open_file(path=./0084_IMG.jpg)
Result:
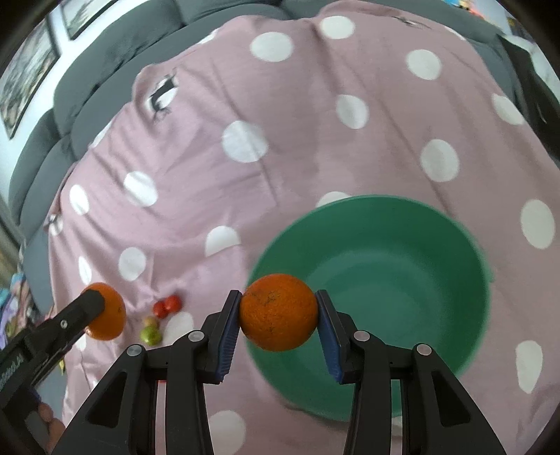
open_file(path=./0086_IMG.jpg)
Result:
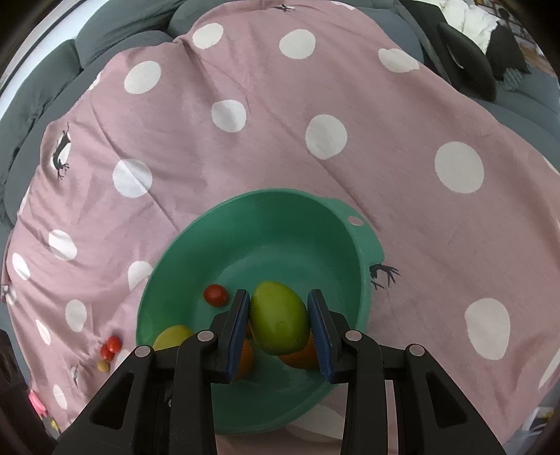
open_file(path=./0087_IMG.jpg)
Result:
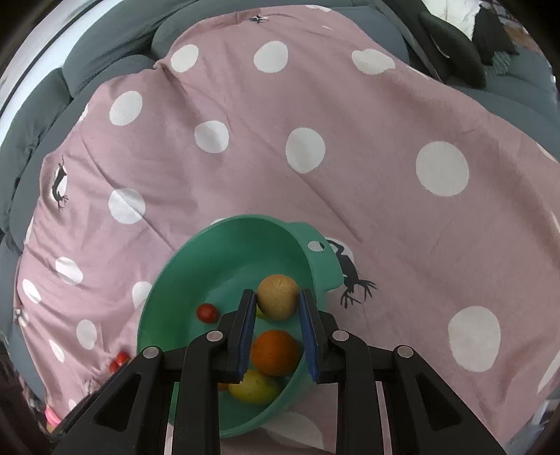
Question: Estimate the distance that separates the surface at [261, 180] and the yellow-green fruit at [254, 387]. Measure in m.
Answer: About 0.289 m, straight-line.

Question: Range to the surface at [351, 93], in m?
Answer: 0.237 m or so.

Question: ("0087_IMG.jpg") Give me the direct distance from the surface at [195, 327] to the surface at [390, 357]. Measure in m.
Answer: Looks like 0.237 m.

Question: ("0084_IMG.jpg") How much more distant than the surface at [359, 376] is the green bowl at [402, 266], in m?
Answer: About 0.148 m further away.

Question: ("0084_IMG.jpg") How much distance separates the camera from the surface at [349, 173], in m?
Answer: Looks like 0.336 m.

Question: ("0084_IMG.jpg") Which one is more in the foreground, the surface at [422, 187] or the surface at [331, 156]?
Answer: The surface at [422, 187] is closest.

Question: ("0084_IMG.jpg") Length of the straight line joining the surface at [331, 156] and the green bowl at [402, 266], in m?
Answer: Just about 0.219 m.

